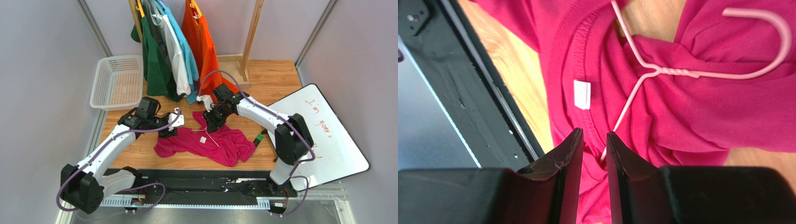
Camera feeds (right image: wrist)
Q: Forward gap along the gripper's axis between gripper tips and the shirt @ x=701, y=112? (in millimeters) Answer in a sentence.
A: Only counting the approach direction, the shirt @ x=701, y=112 is forward of the fingertip plane by 18 millimeters.
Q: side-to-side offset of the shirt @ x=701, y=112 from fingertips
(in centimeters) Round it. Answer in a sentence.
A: I need to move sideways to line up with the shirt @ x=701, y=112, and the move is 9 centimeters to the right.
